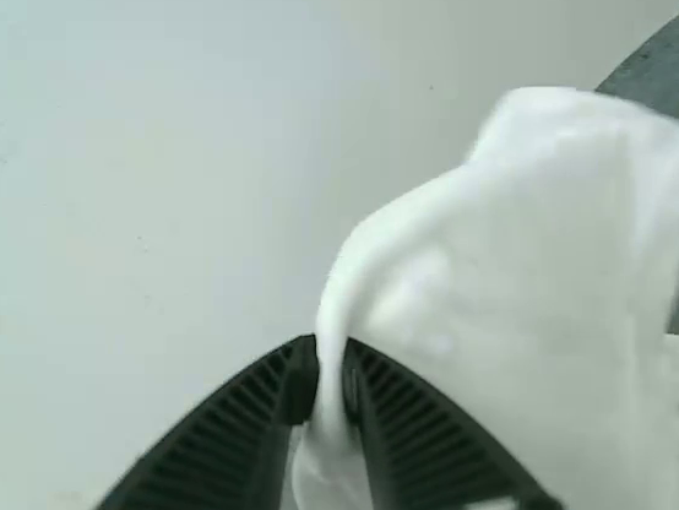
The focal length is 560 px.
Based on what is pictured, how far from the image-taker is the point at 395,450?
9.6 centimetres

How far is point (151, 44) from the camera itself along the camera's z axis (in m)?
0.403

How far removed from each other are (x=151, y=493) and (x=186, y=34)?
1.268 ft

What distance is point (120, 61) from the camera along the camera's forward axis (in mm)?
400

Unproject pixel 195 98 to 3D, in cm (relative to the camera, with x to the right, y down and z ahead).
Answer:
(-10.8, -11.7, 42.2)

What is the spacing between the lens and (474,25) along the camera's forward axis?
1.562 feet

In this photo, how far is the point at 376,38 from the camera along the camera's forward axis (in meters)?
0.445

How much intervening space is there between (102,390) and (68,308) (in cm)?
8.3

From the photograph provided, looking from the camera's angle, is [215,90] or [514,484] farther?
[215,90]

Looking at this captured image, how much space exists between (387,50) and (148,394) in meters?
0.352

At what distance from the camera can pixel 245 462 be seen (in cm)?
9.2

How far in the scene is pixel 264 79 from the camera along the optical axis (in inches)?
17.02

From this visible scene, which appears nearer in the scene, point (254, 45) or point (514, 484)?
point (514, 484)

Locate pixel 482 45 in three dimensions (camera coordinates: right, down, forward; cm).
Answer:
(12.6, -18.4, 49.0)

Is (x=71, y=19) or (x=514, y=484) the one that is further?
(x=71, y=19)

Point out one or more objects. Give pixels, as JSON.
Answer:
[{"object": "white shirt", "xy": [533, 307]}]

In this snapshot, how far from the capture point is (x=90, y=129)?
40.4 cm

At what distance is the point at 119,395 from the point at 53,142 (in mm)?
218
